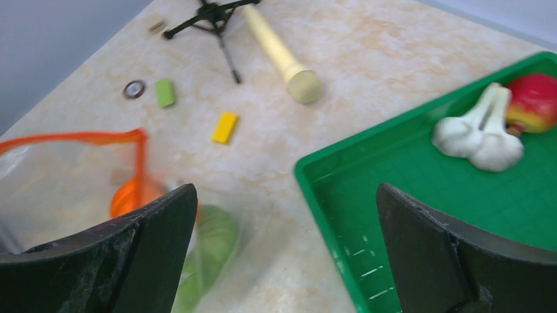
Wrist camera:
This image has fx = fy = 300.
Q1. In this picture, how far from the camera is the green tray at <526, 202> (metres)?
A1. The camera is 0.370 m from the green tray at <526, 202>.

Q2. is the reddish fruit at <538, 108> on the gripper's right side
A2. Yes

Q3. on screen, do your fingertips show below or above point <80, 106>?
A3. In the photo, the fingertips are below point <80, 106>.

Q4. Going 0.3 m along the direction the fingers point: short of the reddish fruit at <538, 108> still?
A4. No

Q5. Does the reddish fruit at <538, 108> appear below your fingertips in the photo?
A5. No.

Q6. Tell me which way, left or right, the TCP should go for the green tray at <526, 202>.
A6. Right, that's it.

